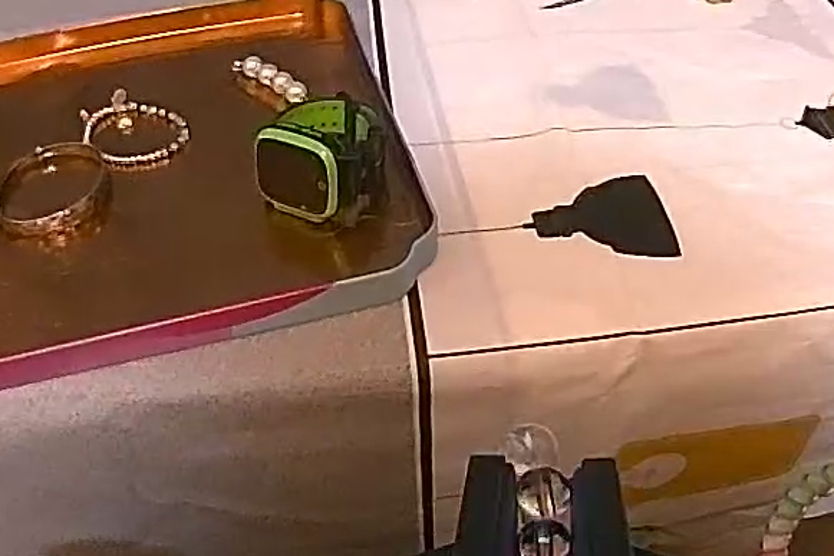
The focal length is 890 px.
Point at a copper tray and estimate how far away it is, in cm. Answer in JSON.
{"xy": [188, 260], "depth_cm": 36.7}
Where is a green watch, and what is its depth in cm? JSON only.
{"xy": [316, 151], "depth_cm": 36.5}
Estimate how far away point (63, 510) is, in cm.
34.2
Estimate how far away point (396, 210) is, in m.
0.397
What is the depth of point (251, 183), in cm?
40.6
